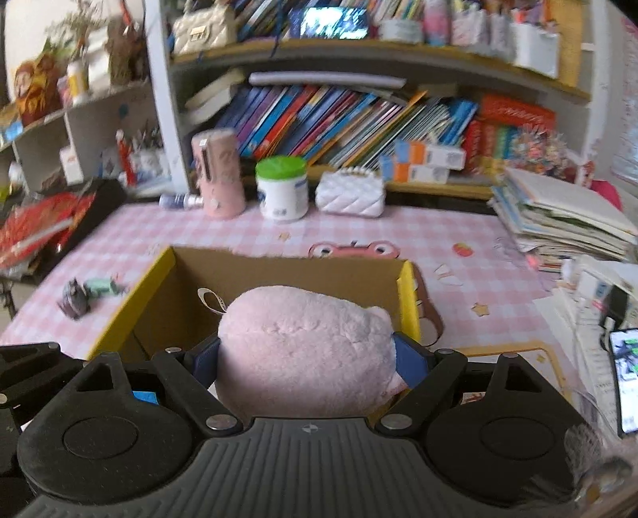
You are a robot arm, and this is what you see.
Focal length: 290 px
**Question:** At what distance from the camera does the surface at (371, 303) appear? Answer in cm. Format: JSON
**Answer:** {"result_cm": 28.2}

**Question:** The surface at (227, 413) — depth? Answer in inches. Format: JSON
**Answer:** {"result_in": 2.4}

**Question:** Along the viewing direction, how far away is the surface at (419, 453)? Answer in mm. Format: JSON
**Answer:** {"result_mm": 47}

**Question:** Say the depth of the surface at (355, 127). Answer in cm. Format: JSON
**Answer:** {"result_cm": 57.9}

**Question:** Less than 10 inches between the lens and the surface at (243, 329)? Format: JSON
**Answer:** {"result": true}

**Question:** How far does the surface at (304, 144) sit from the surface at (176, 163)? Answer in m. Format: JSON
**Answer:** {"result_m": 0.283}

